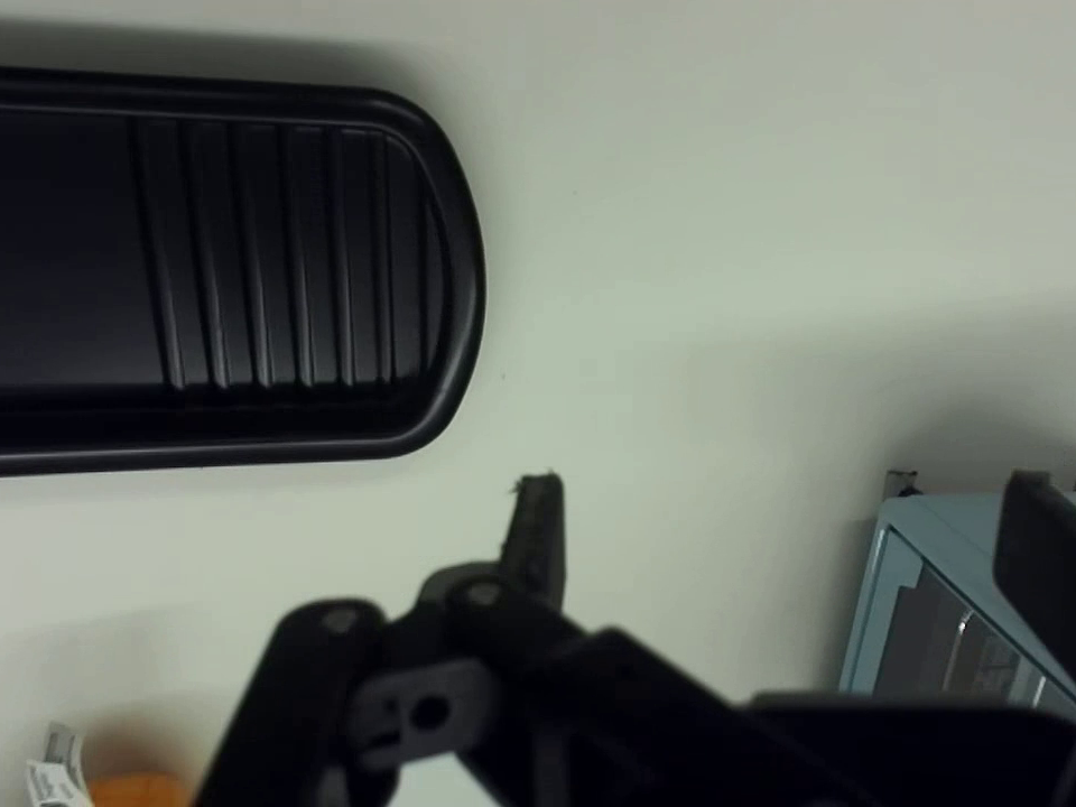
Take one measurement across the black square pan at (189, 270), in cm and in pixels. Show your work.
True size: about 15.3 cm
Edges: (192, 80), (192, 466)
Size in pixels = 466 - 80 = 386 px
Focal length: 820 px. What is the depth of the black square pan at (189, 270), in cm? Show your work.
Depth = focal length * true size / size in pixels = 820 * 15.3 / 386 = 32.5 cm
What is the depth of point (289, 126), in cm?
31.2
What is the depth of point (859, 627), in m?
0.46
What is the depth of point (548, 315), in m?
0.38
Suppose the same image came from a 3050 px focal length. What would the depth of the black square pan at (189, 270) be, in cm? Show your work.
Depth = focal length * true size / size in pixels = 3050 * 15.3 / 386 = 120.9 cm
